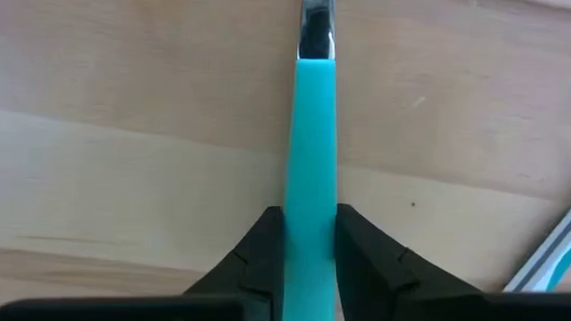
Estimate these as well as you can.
- Camera-to-surface at (120, 98) range? In cm, please.
- ~8.9 centimetres
- Distance of the surface at (94, 243) from the lens? In cm, please.
- ~10.0 centimetres
- For this image, determine the depth of the surface at (339, 280). In cm, please.
- ~9.1 centimetres
- Calculate the distance from the surface at (339, 280) to the surface at (120, 98). In cm, please.
- ~7.4 centimetres
- Could you estimate how far the surface at (89, 44) is from the camera? In cm, please.
- ~8.4 centimetres
